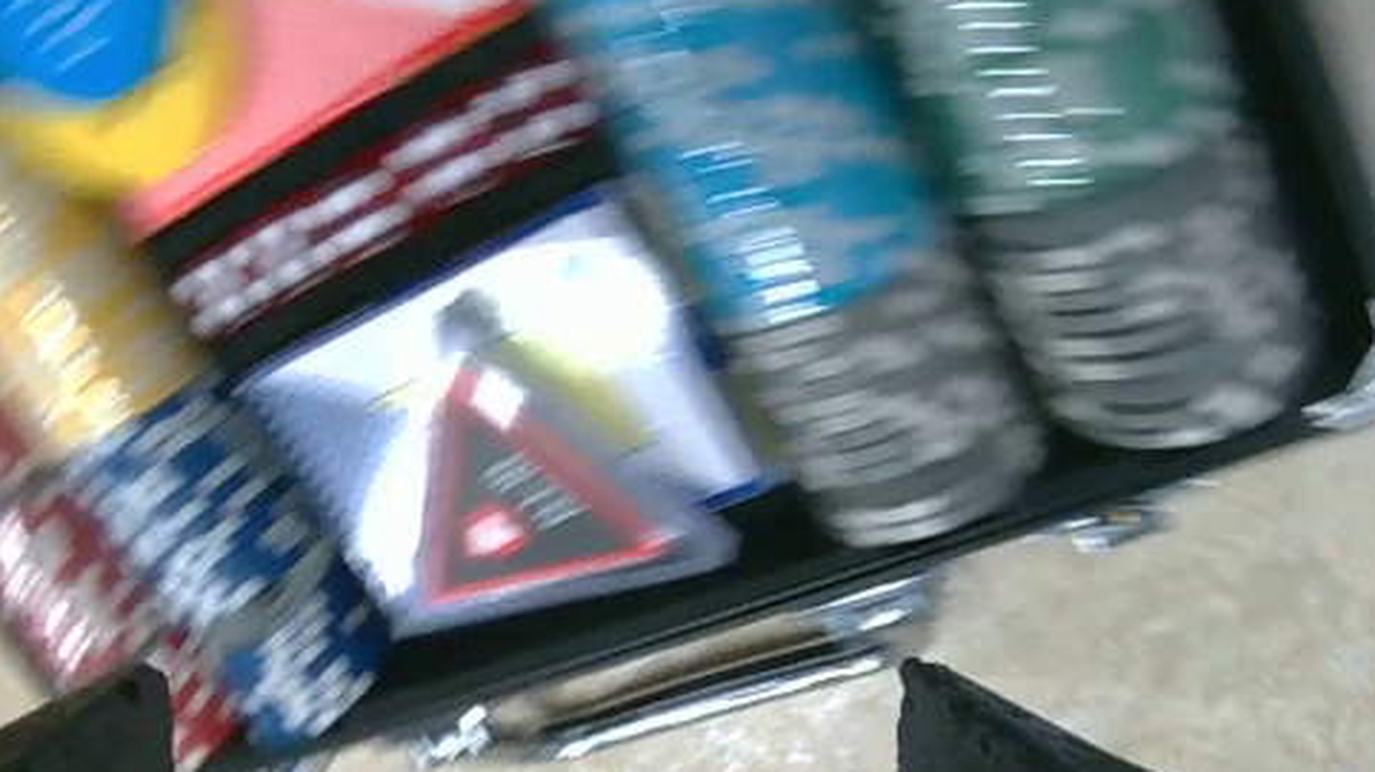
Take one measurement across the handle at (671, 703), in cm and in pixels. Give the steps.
Real size ~ 11.2 cm
Opposite edges: (412, 755), (891, 660)
Size in pixels = sqrt((891 - 412)**2 + (755 - 660)**2) = 488 px
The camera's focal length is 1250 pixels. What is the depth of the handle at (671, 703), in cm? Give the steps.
Distance = focal length * real size / size in pixels = 1250 * 11.2 / 488 = 28.7 cm
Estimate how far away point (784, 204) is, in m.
0.195
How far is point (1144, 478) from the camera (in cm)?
20.6
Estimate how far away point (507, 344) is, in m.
0.238
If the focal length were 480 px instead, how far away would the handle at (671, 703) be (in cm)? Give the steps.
Distance = focal length * real size / size in pixels = 480 * 11.2 / 488 = 11.0 cm
